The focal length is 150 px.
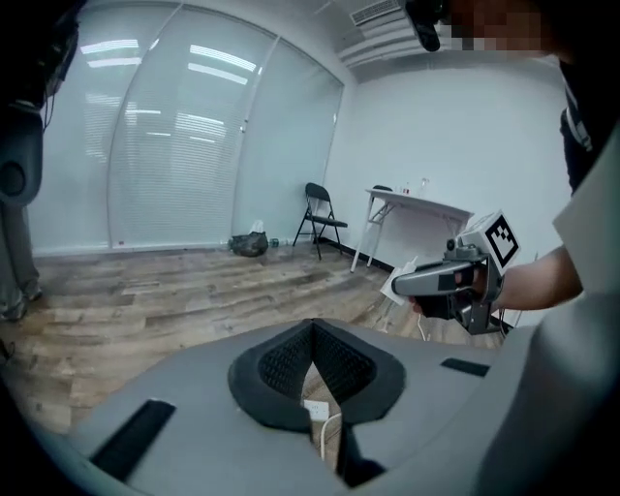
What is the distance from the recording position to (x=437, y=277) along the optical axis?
0.142 metres

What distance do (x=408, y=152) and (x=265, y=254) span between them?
1873 mm

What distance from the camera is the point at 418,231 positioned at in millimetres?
1301

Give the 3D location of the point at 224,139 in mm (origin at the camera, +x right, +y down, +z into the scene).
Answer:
(-754, -946, 982)

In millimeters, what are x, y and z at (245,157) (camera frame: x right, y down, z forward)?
(-614, -848, 1171)

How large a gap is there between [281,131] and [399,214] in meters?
1.538

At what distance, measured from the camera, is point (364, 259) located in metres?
1.798

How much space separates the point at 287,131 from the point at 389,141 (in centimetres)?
118.8

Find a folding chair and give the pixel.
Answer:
[325, 218]

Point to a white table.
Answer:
(416, 205)

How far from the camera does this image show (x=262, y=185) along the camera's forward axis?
1.380 m

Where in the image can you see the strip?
(315,410)

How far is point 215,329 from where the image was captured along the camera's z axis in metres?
0.500

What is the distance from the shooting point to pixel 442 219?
3.657ft

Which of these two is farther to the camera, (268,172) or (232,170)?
(268,172)

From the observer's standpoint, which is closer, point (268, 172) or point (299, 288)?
point (299, 288)

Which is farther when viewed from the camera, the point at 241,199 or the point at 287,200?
the point at 287,200

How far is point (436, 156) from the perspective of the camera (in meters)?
1.061

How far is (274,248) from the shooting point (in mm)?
1600

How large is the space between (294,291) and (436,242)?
1405 mm
